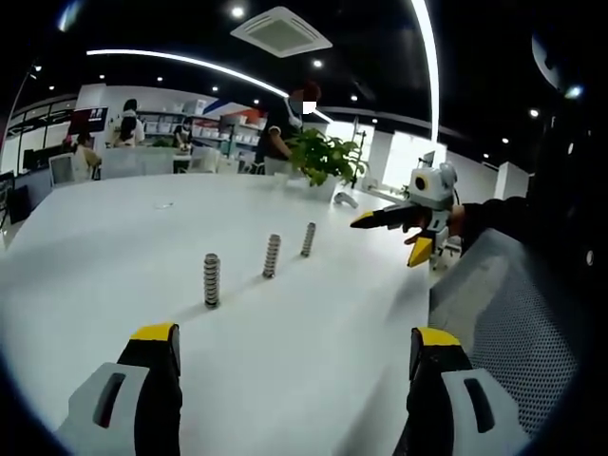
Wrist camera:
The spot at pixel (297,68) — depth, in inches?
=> 118.0 in.
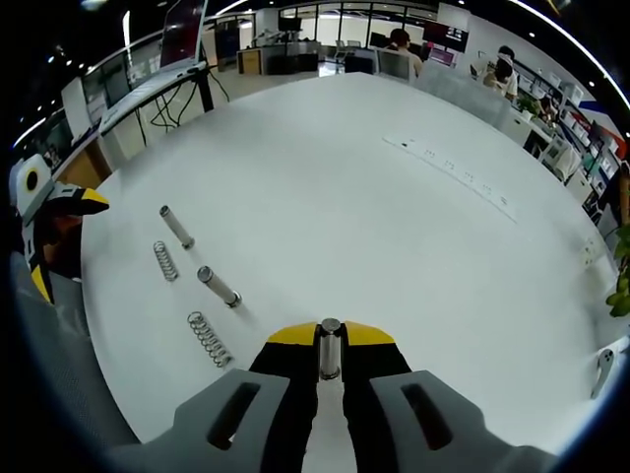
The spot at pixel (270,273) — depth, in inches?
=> 7.4 in.
